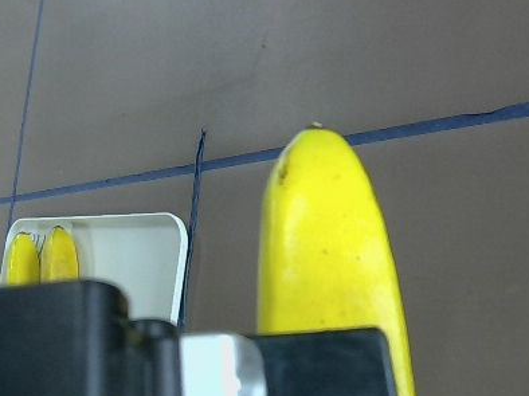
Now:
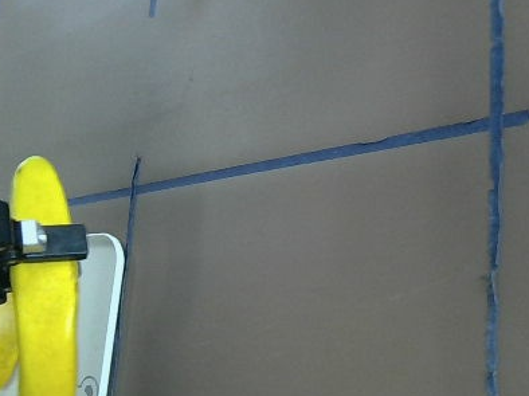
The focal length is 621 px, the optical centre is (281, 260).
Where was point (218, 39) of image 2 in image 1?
[295, 1]
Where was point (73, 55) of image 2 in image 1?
[129, 23]
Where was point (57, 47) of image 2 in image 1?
[111, 15]
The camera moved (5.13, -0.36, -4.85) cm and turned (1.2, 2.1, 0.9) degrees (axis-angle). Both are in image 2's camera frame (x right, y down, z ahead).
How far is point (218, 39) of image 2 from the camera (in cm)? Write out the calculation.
Same point in image 1: (295, 1)
Lens distortion: small
Without the rotation = (295, 1) rotated by (-1.2, -2.1, -0.9) degrees = (268, 16)
Shift in x = 268 − 218 = 50 px
Pixels from centre = 268 − 281 = -13 px
Depth = (focal length × move right − pixels from centre × move ahead) ÷ shift = (621 × 5.13 − (-13) × (-4.85)) ÷ 50 = (3185.73 − 63.05) ÷ 50 = 3122.68 ÷ 50 = 62.5 cm
